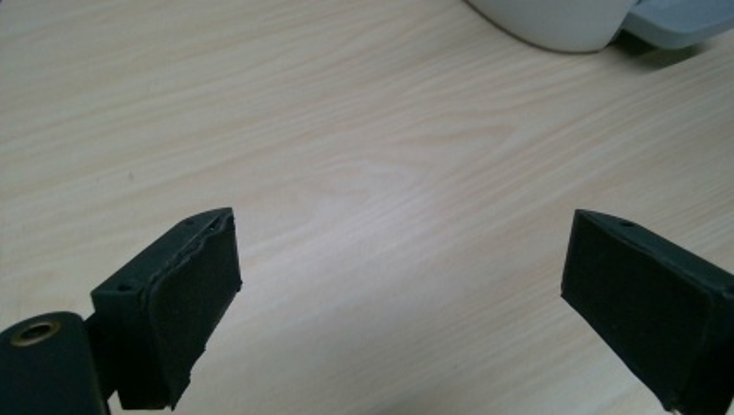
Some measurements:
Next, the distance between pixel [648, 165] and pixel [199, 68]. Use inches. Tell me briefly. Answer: Straight-line distance, pixel [648, 165] to pixel [199, 68]: 11.1 inches.
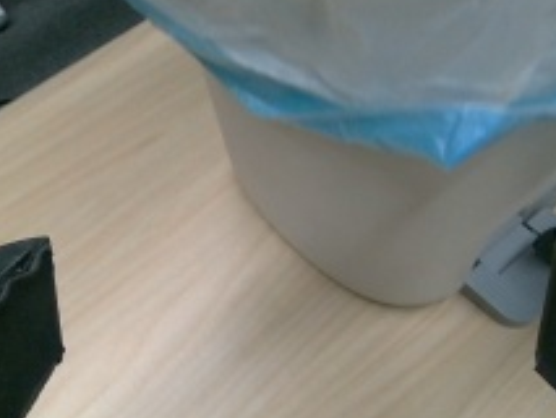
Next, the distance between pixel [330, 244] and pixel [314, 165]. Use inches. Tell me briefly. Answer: Straight-line distance, pixel [330, 244] to pixel [314, 165]: 2.4 inches.
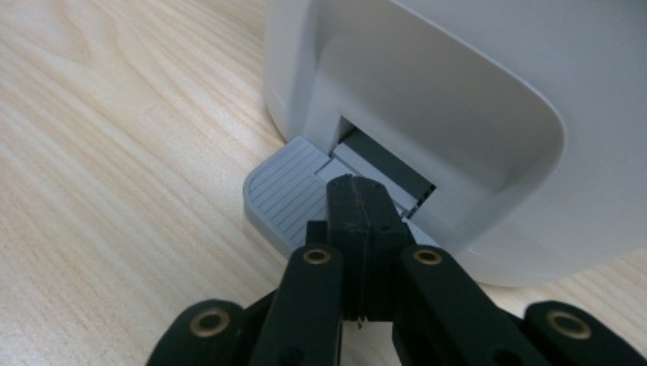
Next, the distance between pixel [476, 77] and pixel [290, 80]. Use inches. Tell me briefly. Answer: Straight-line distance, pixel [476, 77] to pixel [290, 80]: 2.4 inches.
